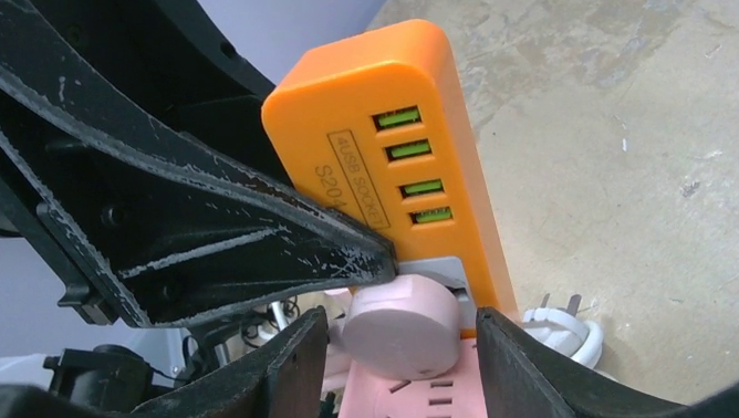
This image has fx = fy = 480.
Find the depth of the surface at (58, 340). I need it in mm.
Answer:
Approximately 691 millimetres.
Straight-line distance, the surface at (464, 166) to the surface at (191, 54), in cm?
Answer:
It's about 9.4 centimetres.
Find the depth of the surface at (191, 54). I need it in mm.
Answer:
It's about 158 millimetres away.
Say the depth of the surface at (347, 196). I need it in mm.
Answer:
Roughly 137 millimetres.
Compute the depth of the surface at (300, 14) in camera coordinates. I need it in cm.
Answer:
61.3 centimetres from the camera.
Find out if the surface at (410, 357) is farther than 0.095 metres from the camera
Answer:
yes
